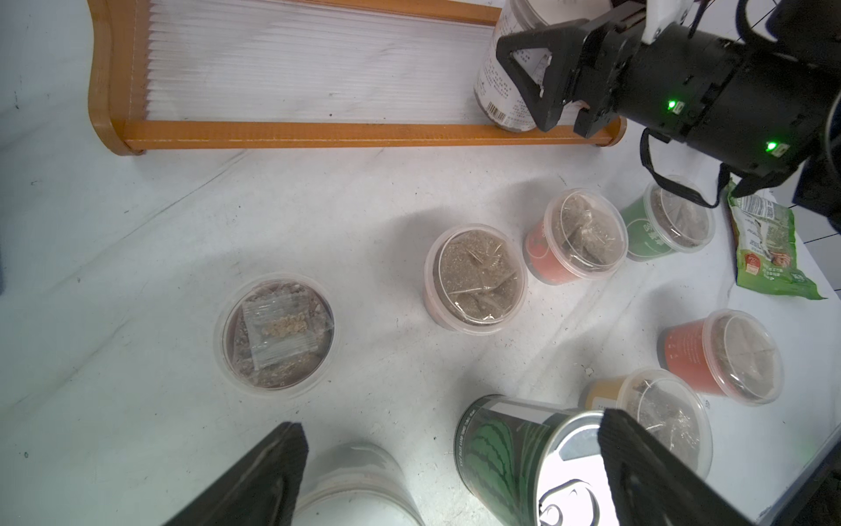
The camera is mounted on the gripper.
### What side-to-side motion aligns the claw with the white-lidded jar at [497, 99]? Give it in inches. Number only. Count right as positive.
2.6

### Guess how far the white-lidded jar at [497, 99] is from the lens. Give it in inches. Number only.
11.3

### vertical gripper-frame offset to the white-lidded jar at [497, 99]? Give it in inches. Number only. Positive means up.
3.6

